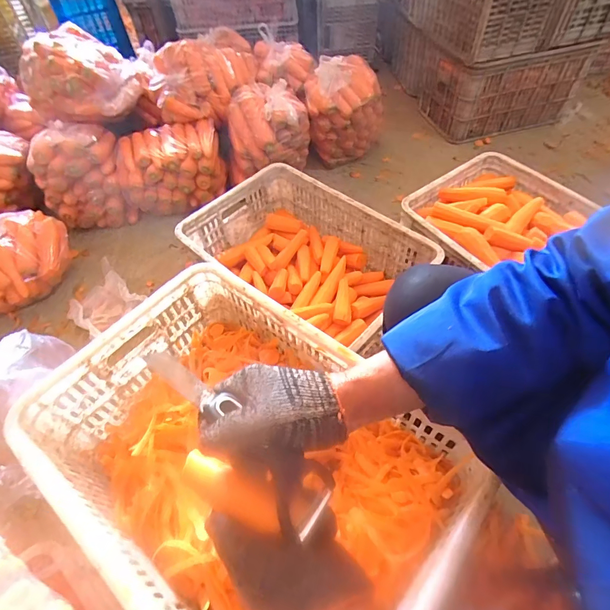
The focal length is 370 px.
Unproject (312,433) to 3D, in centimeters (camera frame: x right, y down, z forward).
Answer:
(0.6, 10.3, 29.8)

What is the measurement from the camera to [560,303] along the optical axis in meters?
0.301

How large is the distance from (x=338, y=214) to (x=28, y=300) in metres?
0.905

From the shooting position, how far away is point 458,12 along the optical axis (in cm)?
123.6

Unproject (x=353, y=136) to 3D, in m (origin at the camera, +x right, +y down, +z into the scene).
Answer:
(0.170, -0.593, 1.309)

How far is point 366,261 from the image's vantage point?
0.957m

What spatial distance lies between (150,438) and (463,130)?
5.011ft

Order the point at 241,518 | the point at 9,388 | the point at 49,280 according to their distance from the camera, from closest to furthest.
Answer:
1. the point at 241,518
2. the point at 9,388
3. the point at 49,280

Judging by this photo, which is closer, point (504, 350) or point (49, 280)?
point (504, 350)

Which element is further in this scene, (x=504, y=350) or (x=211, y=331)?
(x=211, y=331)

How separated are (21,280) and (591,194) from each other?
72.28 inches

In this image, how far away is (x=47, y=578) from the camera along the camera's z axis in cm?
47.2

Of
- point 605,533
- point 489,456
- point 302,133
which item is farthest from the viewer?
point 302,133

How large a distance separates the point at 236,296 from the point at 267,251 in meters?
0.285

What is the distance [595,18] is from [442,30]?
46.9cm

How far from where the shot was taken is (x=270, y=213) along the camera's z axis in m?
1.035

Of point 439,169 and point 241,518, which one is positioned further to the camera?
point 439,169

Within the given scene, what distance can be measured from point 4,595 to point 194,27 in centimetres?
214.4

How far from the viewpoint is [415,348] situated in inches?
13.04

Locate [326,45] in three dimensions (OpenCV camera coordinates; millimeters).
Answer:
(116, -1422, 2040)

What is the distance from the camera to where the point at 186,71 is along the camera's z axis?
1.187 m

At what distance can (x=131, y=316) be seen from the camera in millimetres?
659

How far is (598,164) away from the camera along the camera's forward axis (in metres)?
1.368
